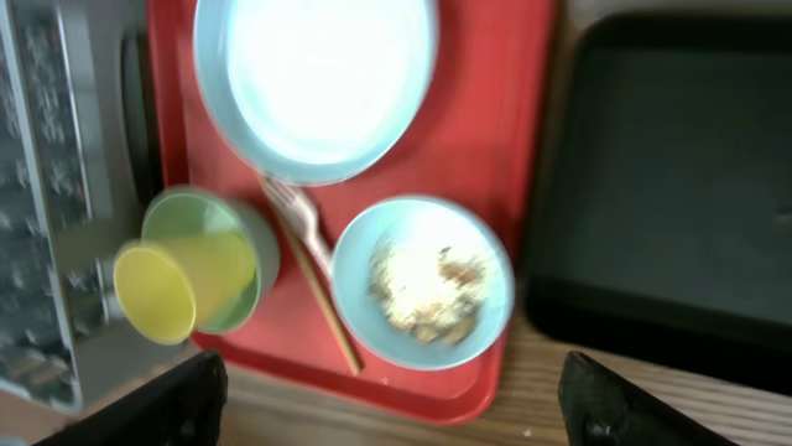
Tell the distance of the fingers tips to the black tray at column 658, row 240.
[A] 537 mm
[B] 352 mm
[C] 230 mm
C
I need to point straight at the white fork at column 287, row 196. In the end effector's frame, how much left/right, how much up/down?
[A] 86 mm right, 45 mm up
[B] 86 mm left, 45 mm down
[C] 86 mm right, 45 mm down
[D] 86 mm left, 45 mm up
B
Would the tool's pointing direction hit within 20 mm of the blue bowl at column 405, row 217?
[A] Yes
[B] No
B
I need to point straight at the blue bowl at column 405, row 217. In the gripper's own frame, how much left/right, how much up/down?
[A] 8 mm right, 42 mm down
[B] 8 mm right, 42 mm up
A
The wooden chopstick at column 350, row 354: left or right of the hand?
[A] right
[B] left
B
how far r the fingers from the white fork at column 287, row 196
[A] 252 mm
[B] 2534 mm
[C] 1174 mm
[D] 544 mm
A
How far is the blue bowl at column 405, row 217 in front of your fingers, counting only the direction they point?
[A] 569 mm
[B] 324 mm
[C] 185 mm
C
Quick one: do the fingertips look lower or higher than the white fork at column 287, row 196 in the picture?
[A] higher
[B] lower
B
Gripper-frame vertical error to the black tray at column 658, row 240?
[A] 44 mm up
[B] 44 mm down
B
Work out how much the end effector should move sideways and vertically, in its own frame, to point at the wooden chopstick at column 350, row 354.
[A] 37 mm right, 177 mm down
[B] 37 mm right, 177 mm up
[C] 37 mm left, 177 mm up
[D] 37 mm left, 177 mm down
D
